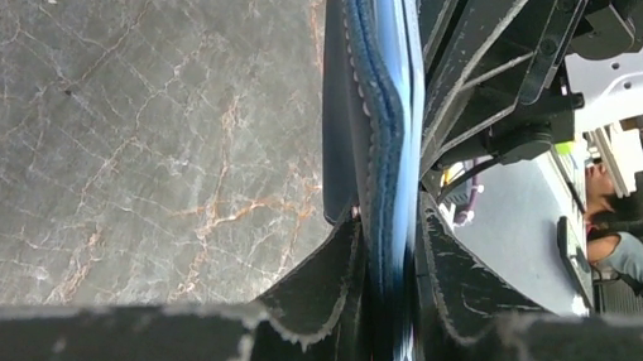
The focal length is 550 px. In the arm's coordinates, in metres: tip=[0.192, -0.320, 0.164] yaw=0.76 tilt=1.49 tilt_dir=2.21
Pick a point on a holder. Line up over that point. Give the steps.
Holder: at (368, 58)
Going straight down, the gripper lands at: (82, 289)
Gap right in the picture ≈ -0.053 m (as if seen from straight overhead; perspective puts the point's pixel right of the landing spot)
Gap up in the picture ≈ 0.001 m
Picture right, in the arm's axes = (cos(yaw), sin(yaw)) = (cos(0.76), sin(0.76)) = (0.725, 0.689)
Picture up, in the arm's axes = (-sin(yaw), cos(yaw)) = (-0.689, 0.725)
Move = gap right × picture right + gap up × picture up = -0.053 × (0.725, 0.689) + 0.001 × (-0.689, 0.725) = (-0.039, -0.036) m
Goal = tip + move = (0.192, -0.320) + (-0.039, -0.036) = (0.153, -0.356) m
Length of the move = √((-0.039)² + (-0.036)²) = 0.053 m
Lined up to begin with (within 0.02 m)? 0.053 ≥ 0.02, so no
